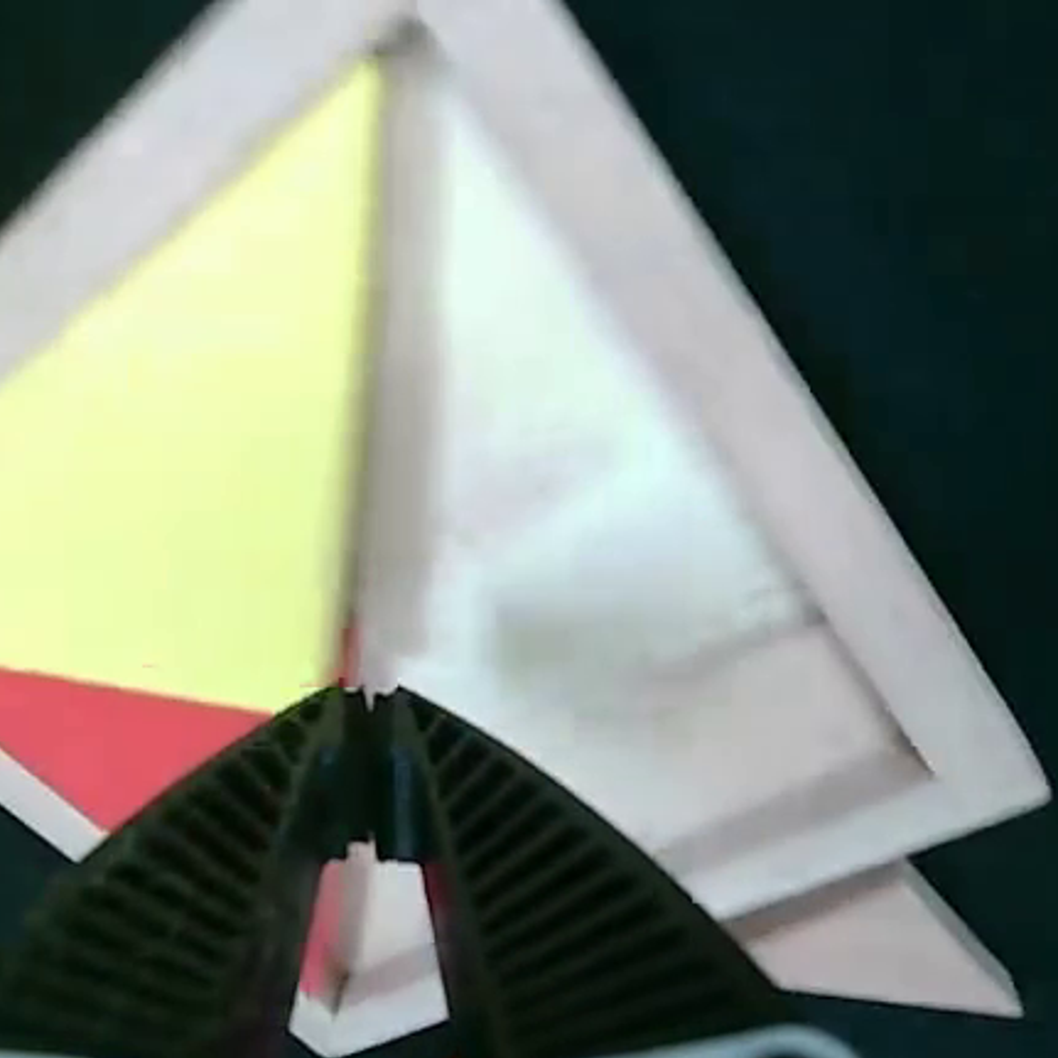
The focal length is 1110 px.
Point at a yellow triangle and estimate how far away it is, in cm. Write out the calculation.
Position in the image: (131, 521)
Opposite edges: (58, 339), (337, 650)
Span in pixels = √((337 − 58)² + (650 − 339)²) = 418 px
Actual span ≈ 4.6 cm
Distance = focal length × actual span / span in pixels = 1110 × 4.6 / 418 = 12.2 cm
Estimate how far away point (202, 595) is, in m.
0.131
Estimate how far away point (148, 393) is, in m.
0.118
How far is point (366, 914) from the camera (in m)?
0.168
